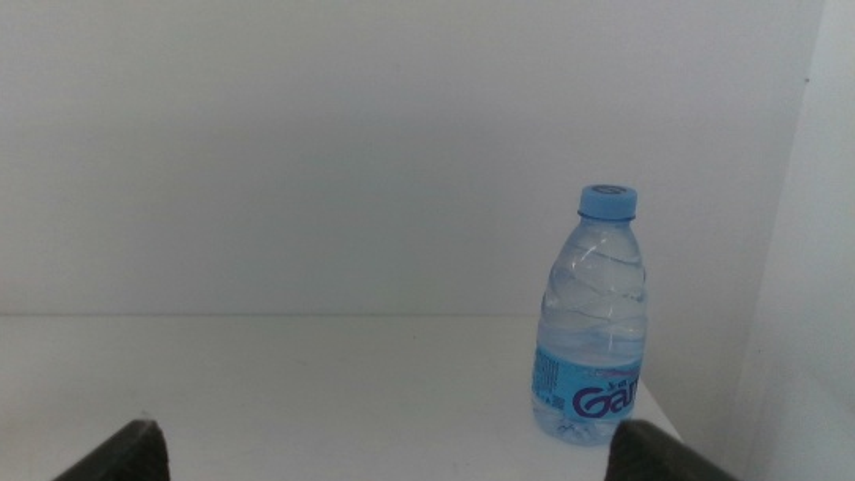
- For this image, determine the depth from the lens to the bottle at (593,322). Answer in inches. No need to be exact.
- About 17 in.
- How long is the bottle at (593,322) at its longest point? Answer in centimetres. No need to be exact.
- About 16 cm.
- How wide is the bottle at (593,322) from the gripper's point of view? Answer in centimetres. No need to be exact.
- About 6 cm.
